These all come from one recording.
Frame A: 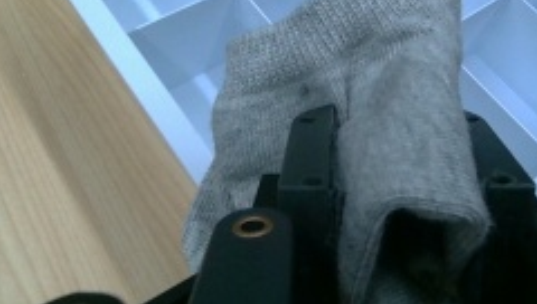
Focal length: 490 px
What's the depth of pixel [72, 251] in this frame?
0.226m or so.
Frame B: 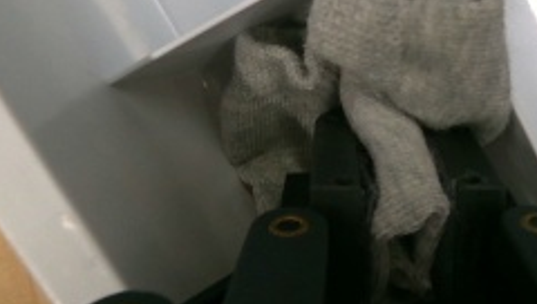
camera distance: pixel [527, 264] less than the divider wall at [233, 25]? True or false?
True
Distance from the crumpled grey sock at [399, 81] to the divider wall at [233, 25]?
Around 0.028m, point to point.
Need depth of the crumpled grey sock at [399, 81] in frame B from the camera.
Maybe 0.073m.
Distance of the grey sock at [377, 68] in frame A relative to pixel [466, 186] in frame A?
It's about 0.037m.
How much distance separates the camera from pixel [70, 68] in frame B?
I'd estimate 0.078m.
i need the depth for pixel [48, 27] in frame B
It's about 0.078m away.
